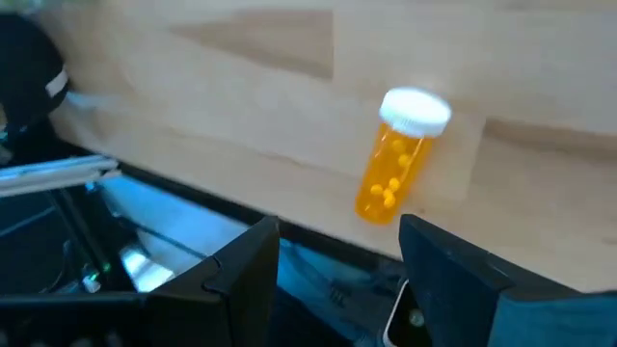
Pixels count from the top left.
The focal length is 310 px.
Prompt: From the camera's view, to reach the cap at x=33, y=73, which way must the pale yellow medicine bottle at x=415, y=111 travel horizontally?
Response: Left.

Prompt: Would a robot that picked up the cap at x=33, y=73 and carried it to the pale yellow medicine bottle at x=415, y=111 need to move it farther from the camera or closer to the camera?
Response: Closer.

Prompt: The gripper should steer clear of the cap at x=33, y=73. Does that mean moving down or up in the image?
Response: Down.

